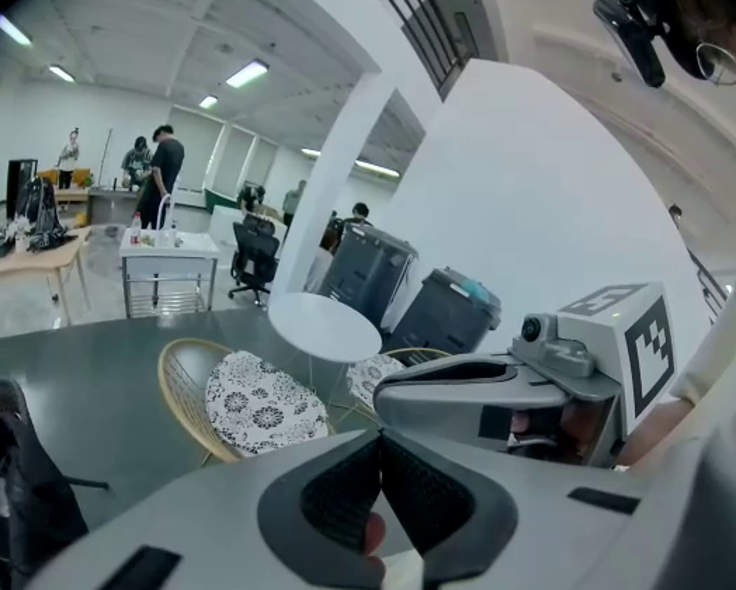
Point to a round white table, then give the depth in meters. [323, 328], 0.84 m
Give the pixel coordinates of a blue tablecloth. I don't see any blue tablecloth in this image.
